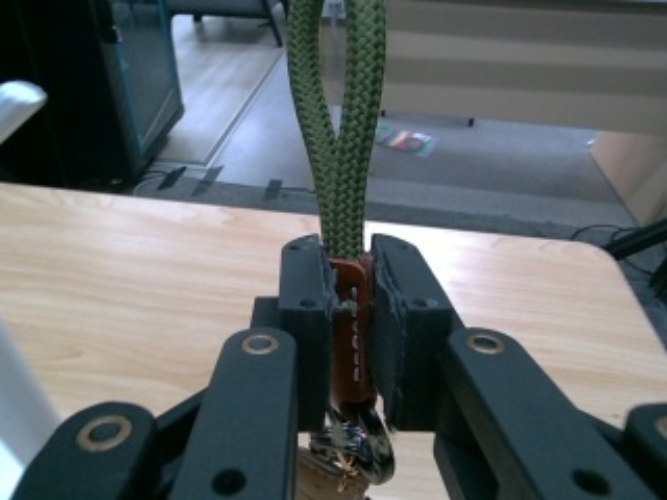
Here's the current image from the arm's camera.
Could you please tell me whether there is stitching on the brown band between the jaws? Yes, there is pale stitching.
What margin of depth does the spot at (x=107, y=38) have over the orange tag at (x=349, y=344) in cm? Something like 112.3 cm.
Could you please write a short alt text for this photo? A black gripper holds a green braided cord loop by its stitched brown band above a light wooden table.
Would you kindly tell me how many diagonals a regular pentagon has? A regular pentagon has five diagonals.
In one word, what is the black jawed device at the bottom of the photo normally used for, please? Gripping
